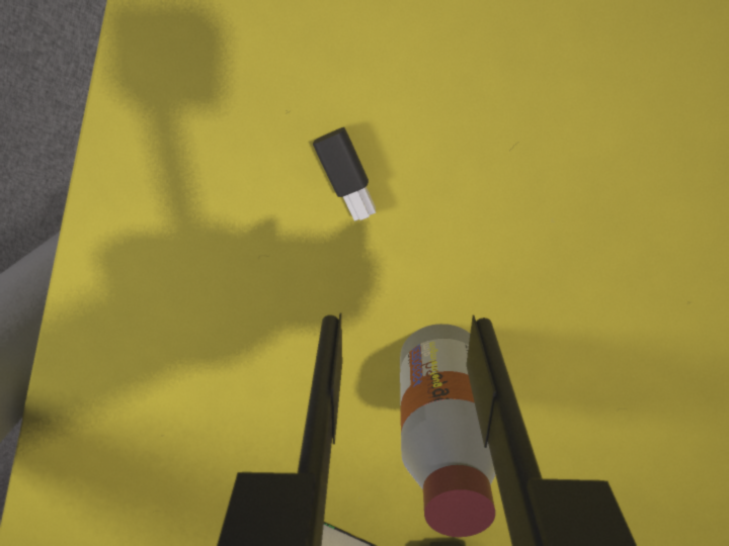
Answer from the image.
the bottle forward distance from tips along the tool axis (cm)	4
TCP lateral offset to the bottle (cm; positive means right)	2
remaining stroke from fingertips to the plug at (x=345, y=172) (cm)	12
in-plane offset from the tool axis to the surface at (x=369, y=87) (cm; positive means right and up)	-1, 5
